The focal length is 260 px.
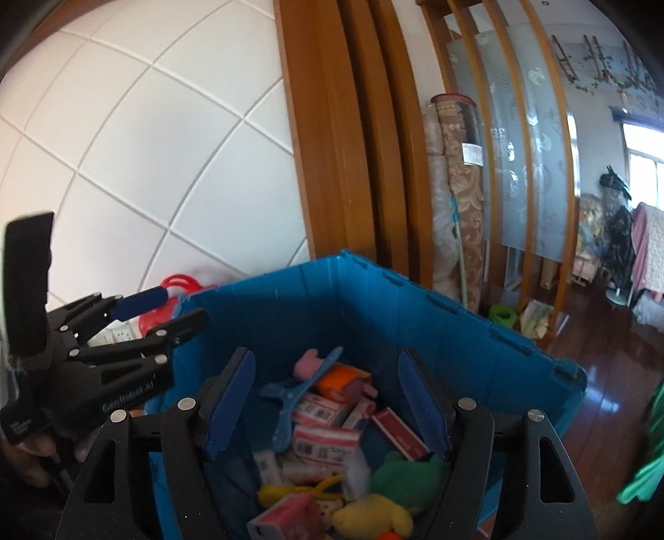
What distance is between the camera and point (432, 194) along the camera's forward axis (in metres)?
0.915

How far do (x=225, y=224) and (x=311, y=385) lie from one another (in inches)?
21.84

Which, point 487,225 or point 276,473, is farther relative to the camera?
point 487,225

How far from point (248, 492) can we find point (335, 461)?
15.7 cm

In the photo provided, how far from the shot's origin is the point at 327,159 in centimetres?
72.3

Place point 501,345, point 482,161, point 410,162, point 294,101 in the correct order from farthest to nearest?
1. point 482,161
2. point 410,162
3. point 294,101
4. point 501,345

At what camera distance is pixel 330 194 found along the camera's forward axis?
765 millimetres

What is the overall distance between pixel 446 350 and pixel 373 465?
10.19 inches

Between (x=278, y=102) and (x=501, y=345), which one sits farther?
(x=278, y=102)

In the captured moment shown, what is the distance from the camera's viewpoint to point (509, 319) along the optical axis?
0.996 meters

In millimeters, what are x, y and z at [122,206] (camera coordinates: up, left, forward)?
(241, 639, 582)

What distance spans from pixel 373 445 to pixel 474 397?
0.804 ft

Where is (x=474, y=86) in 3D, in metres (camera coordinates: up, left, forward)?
(1.008, -0.757, 0.851)

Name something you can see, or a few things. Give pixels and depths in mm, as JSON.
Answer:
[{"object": "blue crate", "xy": [415, 315], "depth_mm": 387}]

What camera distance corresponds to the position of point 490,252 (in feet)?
3.697

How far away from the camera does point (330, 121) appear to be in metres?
0.683

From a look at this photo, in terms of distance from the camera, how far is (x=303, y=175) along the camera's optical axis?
28.00 inches

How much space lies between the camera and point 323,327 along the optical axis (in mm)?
652
